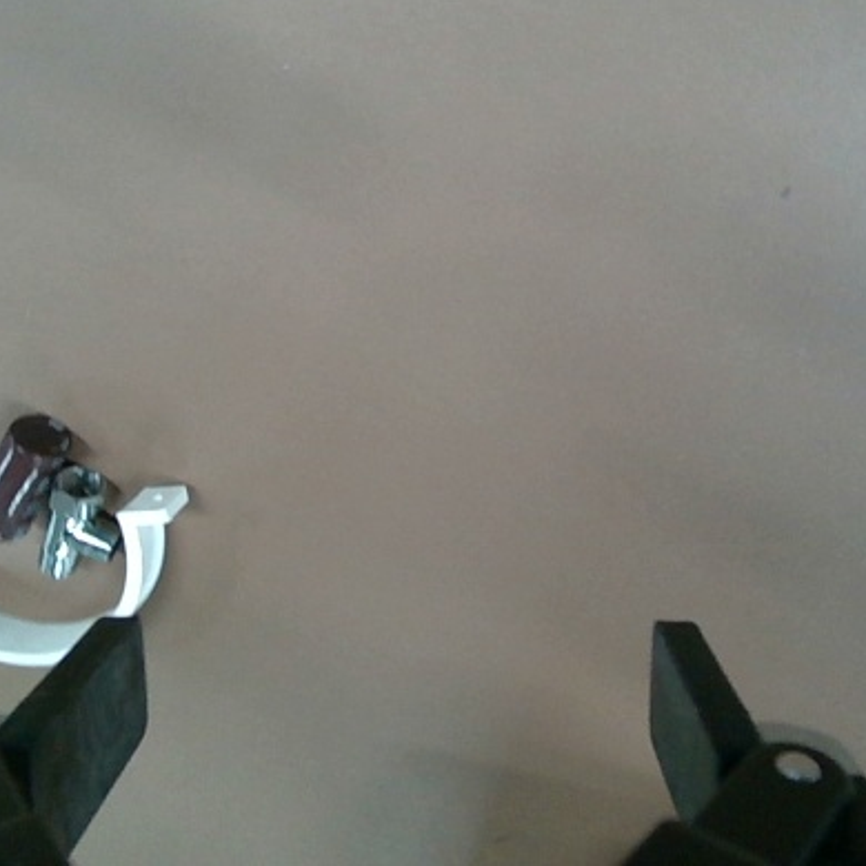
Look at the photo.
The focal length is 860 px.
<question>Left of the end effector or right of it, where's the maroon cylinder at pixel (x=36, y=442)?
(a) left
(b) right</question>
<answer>a</answer>
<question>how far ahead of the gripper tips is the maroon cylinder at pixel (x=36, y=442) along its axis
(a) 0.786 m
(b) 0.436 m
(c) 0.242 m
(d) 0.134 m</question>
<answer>c</answer>
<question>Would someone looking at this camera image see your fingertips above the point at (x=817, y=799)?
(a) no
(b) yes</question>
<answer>b</answer>
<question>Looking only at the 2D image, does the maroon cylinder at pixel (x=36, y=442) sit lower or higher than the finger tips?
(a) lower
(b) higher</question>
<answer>b</answer>
